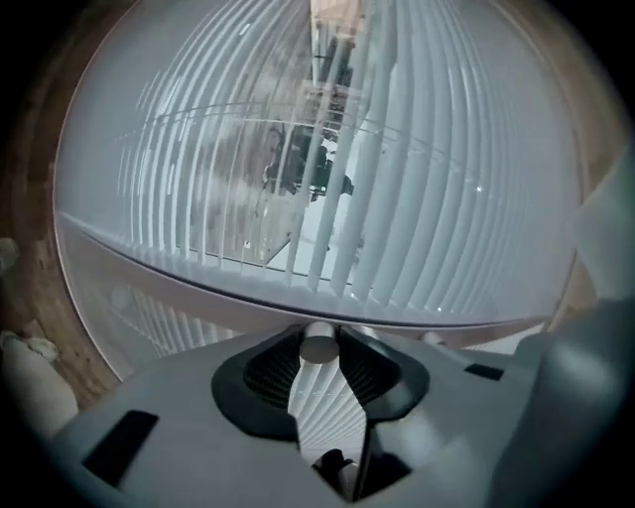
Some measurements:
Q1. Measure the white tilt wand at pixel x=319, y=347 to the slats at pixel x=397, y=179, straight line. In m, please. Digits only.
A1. 0.148

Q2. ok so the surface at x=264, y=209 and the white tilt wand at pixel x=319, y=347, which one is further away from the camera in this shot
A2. surface at x=264, y=209

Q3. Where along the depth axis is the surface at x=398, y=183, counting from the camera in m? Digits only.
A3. 0.114

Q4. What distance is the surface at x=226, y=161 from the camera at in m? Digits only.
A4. 0.108

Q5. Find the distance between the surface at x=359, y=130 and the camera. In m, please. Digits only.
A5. 0.107

